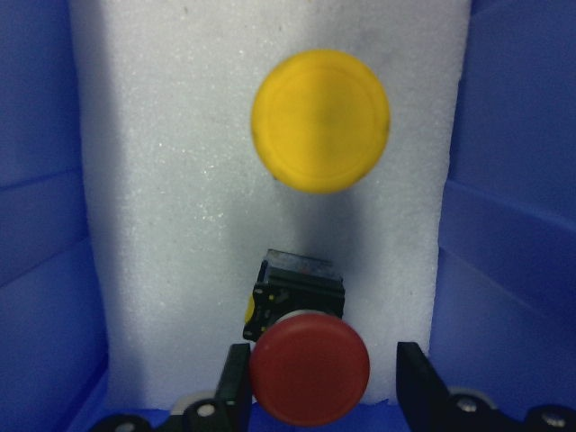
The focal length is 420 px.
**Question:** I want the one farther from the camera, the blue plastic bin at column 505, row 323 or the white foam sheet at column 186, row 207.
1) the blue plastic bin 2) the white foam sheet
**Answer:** 2

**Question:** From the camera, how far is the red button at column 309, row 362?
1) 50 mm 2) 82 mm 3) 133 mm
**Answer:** 3

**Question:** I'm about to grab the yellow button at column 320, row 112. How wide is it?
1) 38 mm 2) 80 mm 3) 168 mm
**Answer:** 1

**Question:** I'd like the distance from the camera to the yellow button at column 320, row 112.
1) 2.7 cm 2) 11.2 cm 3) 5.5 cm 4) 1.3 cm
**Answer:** 2

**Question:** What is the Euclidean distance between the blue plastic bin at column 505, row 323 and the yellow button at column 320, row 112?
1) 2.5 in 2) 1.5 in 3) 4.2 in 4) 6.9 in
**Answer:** 3

